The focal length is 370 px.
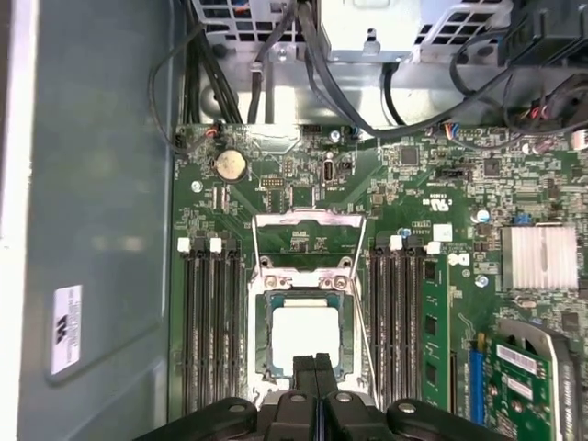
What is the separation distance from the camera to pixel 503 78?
23.6 centimetres

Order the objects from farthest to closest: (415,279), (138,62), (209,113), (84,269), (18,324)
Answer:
(209,113) > (415,279) > (138,62) > (84,269) > (18,324)

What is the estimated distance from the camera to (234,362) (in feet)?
0.79

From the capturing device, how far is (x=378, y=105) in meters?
0.27

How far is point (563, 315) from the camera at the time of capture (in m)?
0.25

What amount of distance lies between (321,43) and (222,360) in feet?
0.65

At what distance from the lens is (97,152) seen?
15.0 cm

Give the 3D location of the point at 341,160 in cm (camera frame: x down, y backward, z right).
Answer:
(-4.4, -25.1, 3.4)

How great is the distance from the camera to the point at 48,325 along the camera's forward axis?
0.405 ft

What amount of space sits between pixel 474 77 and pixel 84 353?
0.30 metres

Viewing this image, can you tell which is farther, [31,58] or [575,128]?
[575,128]

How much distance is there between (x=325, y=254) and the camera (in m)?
0.25

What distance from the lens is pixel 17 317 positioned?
0.317 ft

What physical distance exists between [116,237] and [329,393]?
12.0 centimetres

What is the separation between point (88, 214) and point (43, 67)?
55 millimetres

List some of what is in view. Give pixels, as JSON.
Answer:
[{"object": "square window", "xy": [310, 218]}]

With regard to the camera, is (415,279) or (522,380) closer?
(522,380)

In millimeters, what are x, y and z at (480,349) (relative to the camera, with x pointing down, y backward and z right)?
(82, -235, 122)
